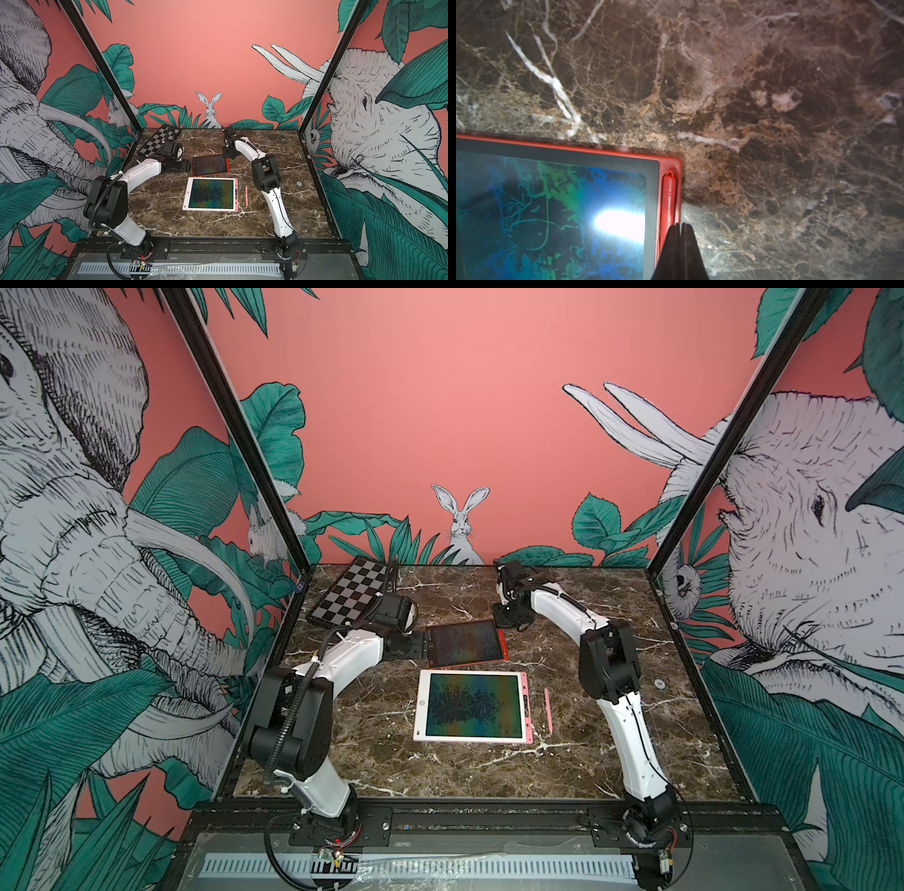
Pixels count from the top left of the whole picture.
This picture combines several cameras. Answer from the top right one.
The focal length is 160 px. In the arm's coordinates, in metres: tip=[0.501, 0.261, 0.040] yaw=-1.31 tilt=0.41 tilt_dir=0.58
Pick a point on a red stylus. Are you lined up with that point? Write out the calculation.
Red stylus: pixel (668, 193)
Where the gripper would land: (682, 215)
Gap right in the image ≈ -0.009 m
Gap up in the image ≈ 0.017 m
Image right, in the arm's axes = (cos(yaw), sin(yaw)) = (cos(-1.31), sin(-1.31)) = (0.258, -0.966)
Image up, in the arm's axes = (-sin(yaw), cos(yaw)) = (0.966, 0.258)
Move = gap right · image right + gap up · image up = -0.009 · (0.258, -0.966) + 0.017 · (0.966, 0.258) = (0.014, 0.013) m
New position = tip + move = (0.501, 0.261) + (0.014, 0.013) = (0.515, 0.274) m
Length of the move = √(0.014² + 0.013²) = 0.019 m
Lined up (within 0.02 m)? 0.019 < 0.02, so yes
